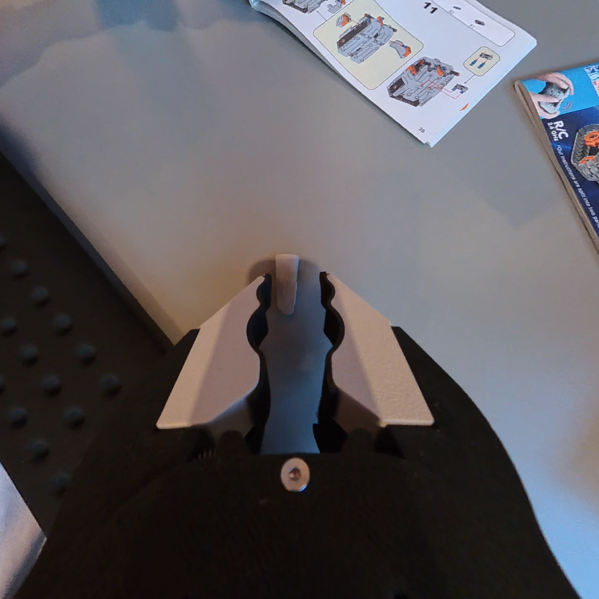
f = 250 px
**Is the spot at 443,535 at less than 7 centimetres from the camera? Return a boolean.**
True

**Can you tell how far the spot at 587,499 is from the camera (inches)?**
5.3 inches.

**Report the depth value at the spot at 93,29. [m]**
0.203 metres.

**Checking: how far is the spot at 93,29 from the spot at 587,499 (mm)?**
464 millimetres.

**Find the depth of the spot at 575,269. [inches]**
6.3 inches.

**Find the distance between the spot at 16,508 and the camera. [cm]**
15.0 centimetres.

